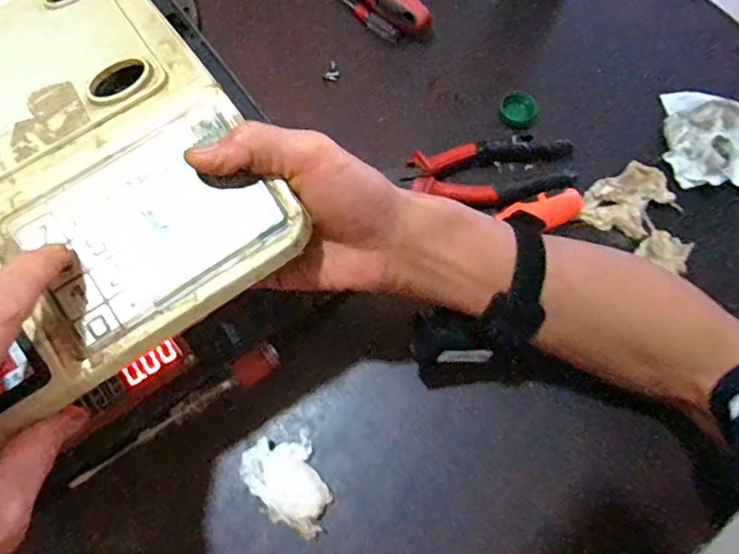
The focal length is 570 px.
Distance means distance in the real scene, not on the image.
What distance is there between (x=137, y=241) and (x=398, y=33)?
1.190 feet

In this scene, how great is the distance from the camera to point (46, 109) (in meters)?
0.306

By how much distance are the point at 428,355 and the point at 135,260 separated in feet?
0.642

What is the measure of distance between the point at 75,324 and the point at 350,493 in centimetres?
23.0

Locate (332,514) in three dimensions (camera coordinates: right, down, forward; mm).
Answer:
(-26, 163, 405)

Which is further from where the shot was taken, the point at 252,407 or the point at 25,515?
the point at 252,407

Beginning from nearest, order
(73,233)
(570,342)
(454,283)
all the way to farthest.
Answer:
(73,233), (454,283), (570,342)

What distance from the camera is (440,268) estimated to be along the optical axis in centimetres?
31.8

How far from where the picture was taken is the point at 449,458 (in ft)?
1.388

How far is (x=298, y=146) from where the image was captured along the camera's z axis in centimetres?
26.8

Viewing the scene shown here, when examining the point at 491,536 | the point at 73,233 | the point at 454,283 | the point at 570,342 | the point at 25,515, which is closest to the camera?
the point at 25,515

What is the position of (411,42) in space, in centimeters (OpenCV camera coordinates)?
(4.0, -22.2, 52.7)

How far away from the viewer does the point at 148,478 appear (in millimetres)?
414

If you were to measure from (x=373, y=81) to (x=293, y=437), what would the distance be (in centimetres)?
34.7

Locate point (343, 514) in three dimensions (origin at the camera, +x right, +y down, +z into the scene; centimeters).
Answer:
(-1.8, 16.3, 40.6)

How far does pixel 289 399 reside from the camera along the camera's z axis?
0.431 metres

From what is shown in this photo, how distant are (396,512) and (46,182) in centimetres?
30.4

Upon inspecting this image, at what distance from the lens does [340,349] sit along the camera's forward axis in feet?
1.435

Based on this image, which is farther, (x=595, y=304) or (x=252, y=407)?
(x=252, y=407)

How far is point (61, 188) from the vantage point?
10.76 inches

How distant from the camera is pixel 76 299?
0.266 meters

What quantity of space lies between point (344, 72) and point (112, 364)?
0.401 m
